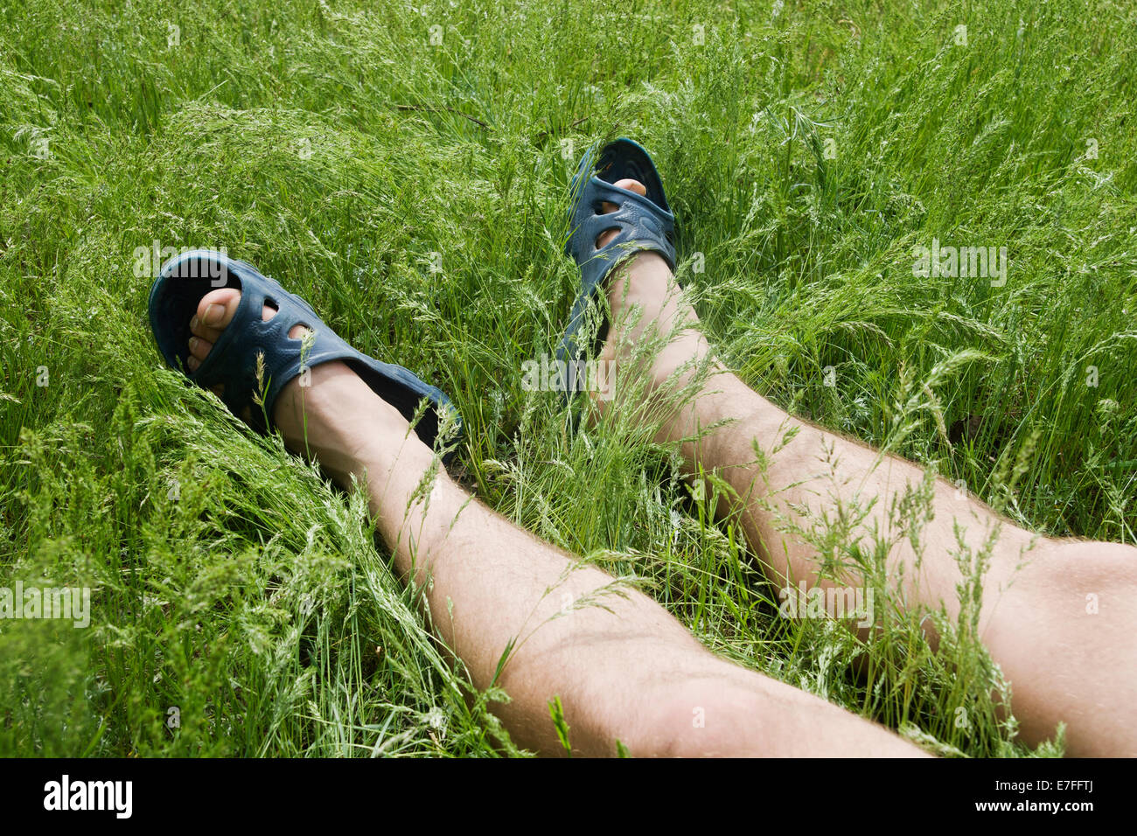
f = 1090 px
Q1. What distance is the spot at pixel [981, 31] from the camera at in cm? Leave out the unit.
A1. 108

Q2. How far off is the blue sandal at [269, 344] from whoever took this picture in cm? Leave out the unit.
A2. 80

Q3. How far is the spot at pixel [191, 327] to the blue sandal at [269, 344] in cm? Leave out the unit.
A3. 7

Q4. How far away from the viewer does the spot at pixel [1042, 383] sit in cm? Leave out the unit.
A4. 78

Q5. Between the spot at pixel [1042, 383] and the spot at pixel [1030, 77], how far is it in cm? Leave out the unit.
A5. 39

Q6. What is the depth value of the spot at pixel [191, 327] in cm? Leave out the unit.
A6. 82

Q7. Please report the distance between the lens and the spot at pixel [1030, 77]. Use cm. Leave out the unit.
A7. 102

